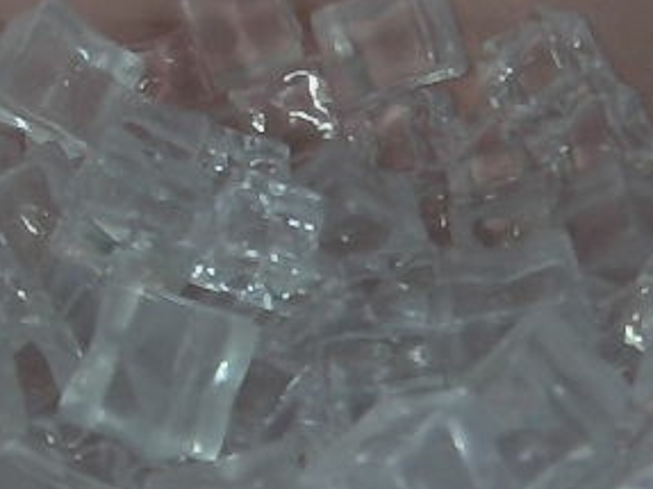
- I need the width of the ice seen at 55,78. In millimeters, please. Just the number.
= 25
